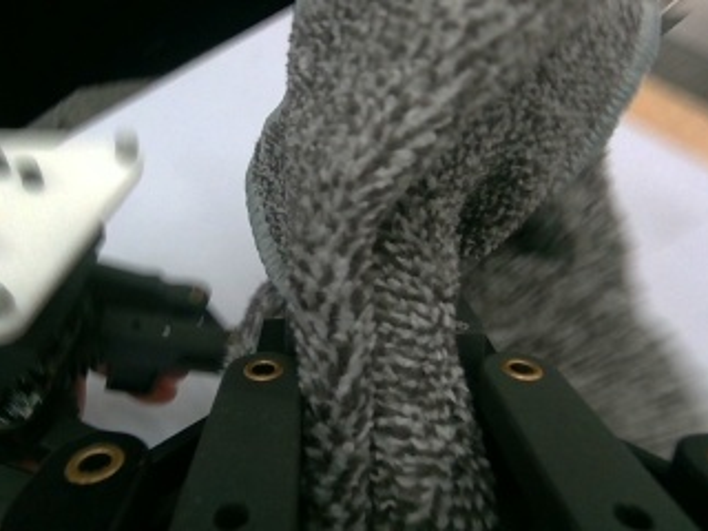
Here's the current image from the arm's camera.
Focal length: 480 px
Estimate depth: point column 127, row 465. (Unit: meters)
About 0.056 meters from the camera.
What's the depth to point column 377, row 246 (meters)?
About 0.074 meters from the camera.
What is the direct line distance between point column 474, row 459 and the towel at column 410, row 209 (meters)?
Estimated: 0.038 meters.
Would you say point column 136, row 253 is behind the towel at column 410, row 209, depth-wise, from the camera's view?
yes
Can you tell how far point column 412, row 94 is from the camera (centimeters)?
Depth: 6.7 centimeters.
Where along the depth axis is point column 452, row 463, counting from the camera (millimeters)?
Estimated at 67 millimeters.
